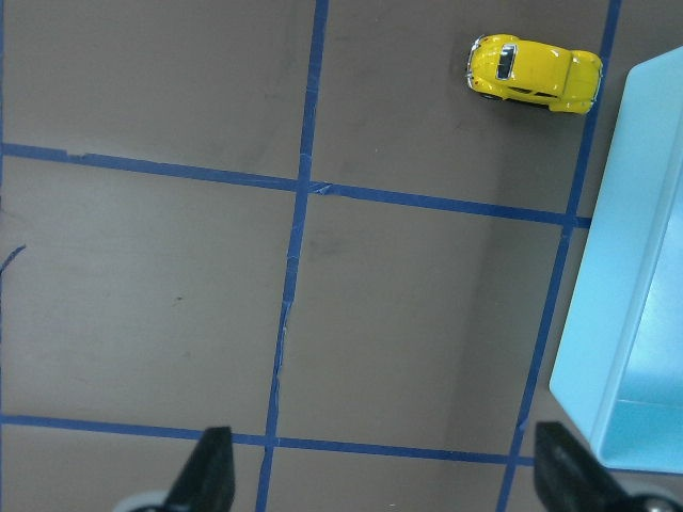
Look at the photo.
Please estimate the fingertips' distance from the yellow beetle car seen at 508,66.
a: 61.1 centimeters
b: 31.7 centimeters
b: 31.7 centimeters

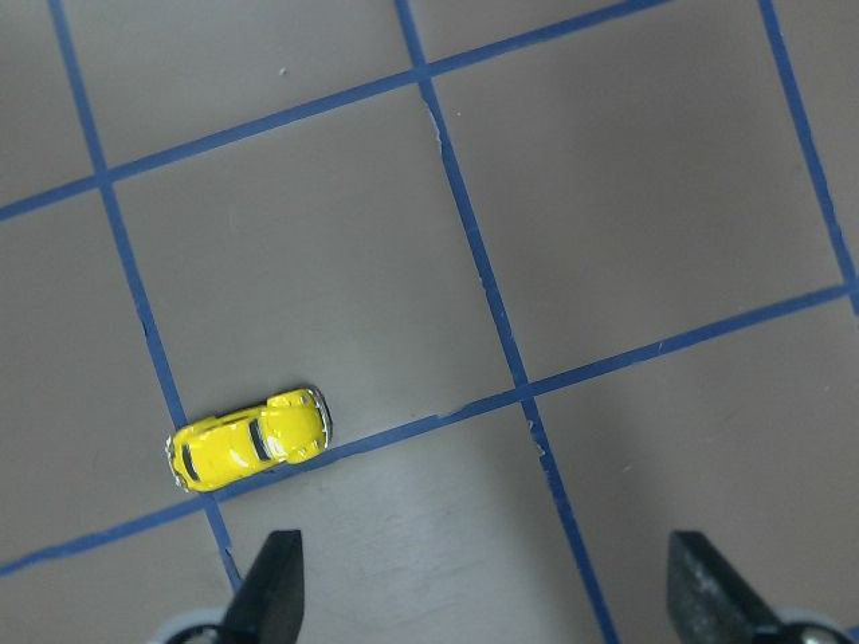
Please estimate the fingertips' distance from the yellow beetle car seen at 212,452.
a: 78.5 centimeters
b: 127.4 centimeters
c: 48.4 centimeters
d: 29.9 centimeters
d: 29.9 centimeters

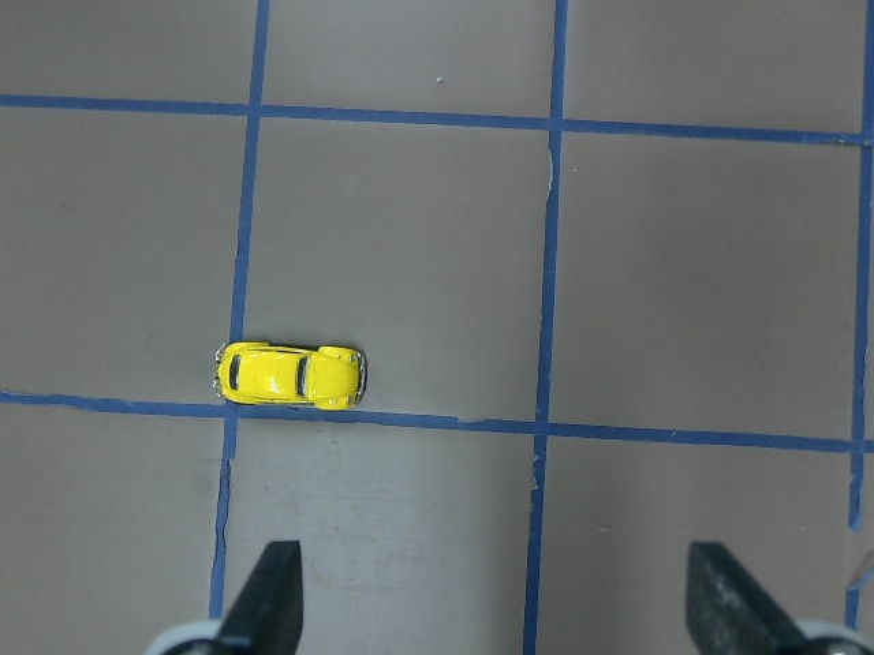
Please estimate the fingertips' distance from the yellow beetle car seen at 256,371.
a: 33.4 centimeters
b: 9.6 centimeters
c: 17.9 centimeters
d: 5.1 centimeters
a: 33.4 centimeters

